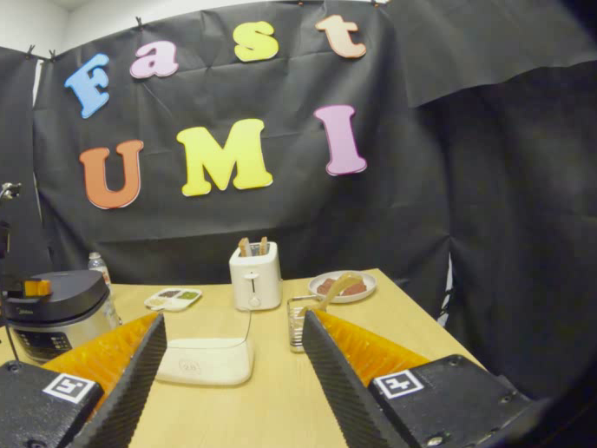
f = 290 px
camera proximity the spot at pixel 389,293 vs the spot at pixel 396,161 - the spot at pixel 389,293
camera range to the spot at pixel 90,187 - 91.7 centimeters
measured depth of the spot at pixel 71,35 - 81.2 centimeters
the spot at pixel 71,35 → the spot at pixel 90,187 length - 111.9 centimeters
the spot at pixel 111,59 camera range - 86.2 centimeters
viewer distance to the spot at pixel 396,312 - 61.7 centimeters
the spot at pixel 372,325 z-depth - 57.8 centimeters
